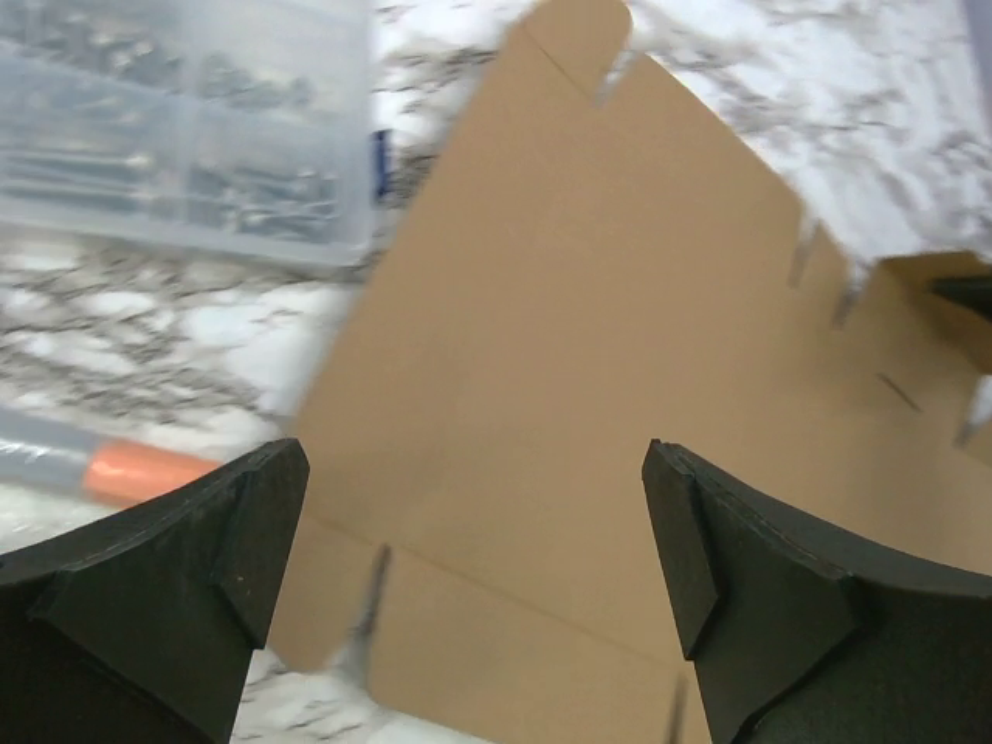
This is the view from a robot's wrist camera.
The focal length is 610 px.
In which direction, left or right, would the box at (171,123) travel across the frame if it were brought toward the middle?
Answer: Right
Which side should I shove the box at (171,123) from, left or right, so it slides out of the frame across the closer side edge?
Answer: Right
